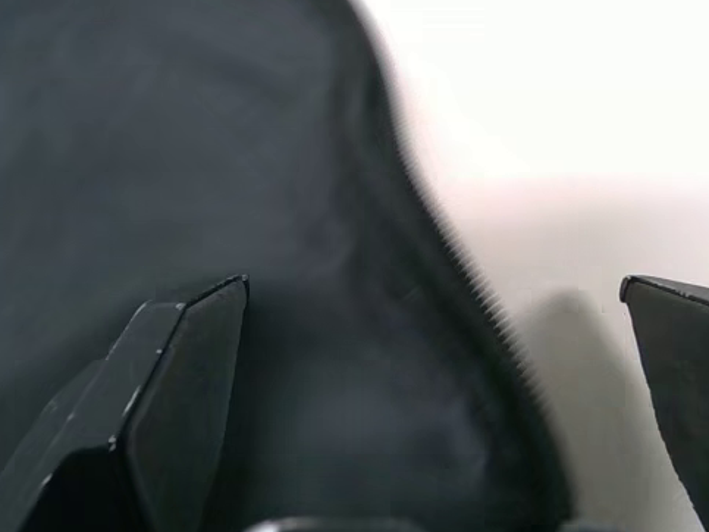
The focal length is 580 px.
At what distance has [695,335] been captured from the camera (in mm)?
78

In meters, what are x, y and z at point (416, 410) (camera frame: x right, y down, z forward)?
(0.010, 0.024, 0.097)

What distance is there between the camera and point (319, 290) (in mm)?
105

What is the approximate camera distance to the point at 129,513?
63 millimetres

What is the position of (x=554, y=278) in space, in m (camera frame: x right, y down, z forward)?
(0.039, 0.002, 0.111)

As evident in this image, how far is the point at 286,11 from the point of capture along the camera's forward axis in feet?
0.477

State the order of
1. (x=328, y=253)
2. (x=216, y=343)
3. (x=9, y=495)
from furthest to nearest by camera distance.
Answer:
1. (x=328, y=253)
2. (x=216, y=343)
3. (x=9, y=495)

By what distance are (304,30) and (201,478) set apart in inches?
4.23

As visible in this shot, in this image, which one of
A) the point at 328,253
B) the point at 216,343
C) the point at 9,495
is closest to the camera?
the point at 9,495

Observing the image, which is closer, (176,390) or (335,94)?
(176,390)

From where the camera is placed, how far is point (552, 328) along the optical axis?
4.18 inches

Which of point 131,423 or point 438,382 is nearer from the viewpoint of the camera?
point 131,423

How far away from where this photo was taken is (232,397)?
9.7 cm

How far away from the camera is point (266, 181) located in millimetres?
122

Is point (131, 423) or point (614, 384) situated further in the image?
point (614, 384)

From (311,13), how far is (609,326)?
103 mm

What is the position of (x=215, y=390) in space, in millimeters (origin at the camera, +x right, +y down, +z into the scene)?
(-19, 17, 83)

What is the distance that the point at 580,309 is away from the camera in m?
0.108

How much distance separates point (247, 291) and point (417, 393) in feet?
0.111

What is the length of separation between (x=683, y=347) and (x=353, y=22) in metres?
0.112

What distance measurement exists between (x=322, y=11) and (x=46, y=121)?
72 millimetres

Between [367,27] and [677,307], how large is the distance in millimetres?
106

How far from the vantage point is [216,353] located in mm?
85
